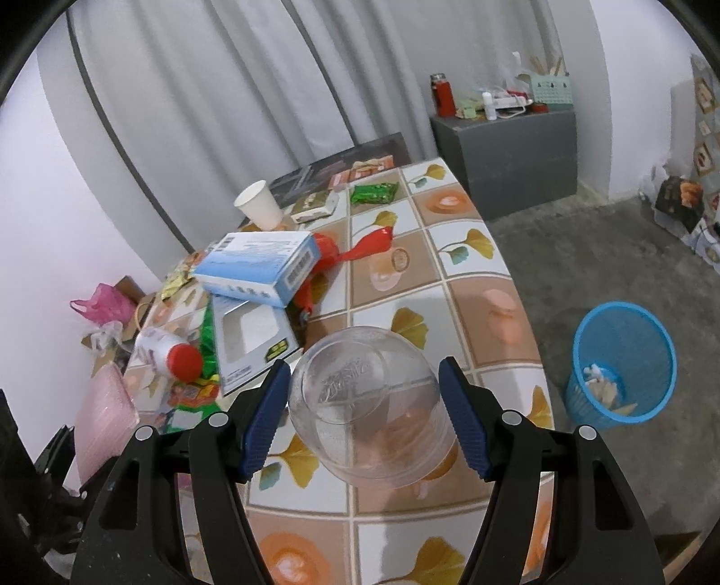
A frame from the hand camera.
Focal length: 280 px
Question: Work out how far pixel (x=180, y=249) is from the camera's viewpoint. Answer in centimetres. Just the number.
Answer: 120.8

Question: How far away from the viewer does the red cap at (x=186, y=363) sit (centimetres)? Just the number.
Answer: 23.3

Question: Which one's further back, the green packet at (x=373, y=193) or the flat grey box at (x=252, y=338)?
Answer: green packet

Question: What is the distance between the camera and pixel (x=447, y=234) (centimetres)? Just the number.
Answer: 30.5

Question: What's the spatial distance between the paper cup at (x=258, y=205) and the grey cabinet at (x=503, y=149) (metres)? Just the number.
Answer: 0.832

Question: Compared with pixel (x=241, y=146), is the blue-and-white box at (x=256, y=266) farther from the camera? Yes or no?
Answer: No.

